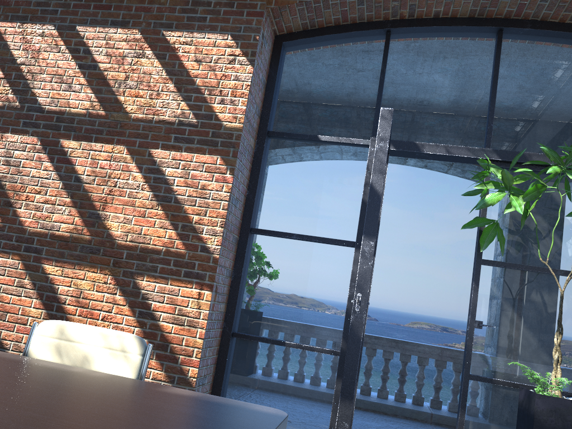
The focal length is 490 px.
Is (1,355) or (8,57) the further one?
(8,57)

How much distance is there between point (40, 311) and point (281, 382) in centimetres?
188

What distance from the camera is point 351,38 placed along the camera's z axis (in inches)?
163

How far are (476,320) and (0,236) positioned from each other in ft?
12.0

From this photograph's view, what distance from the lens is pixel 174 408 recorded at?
4.49 feet

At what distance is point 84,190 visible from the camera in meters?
3.79

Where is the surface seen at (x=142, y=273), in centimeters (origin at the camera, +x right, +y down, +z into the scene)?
(-104, 29, 359)

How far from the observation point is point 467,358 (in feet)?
11.6

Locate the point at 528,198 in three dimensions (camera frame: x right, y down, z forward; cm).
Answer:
(153, -23, 312)

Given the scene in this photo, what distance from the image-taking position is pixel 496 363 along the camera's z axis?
3521 millimetres

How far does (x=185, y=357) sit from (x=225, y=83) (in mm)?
2030

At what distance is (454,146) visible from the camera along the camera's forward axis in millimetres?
3753

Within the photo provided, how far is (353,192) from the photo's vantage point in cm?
391

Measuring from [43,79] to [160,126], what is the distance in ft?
3.74

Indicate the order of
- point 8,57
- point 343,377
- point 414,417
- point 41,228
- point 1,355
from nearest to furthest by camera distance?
1. point 1,355
2. point 343,377
3. point 41,228
4. point 8,57
5. point 414,417

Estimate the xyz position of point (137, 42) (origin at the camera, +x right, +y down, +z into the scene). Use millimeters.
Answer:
(-1180, -1529, 3939)

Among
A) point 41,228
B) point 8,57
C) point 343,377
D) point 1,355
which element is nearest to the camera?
point 1,355

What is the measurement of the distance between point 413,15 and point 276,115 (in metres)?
1.34

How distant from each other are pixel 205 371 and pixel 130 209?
1309 mm

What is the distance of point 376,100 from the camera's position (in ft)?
13.0

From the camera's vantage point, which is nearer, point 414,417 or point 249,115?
point 249,115

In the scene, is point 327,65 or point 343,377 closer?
point 343,377

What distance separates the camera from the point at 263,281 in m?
3.92
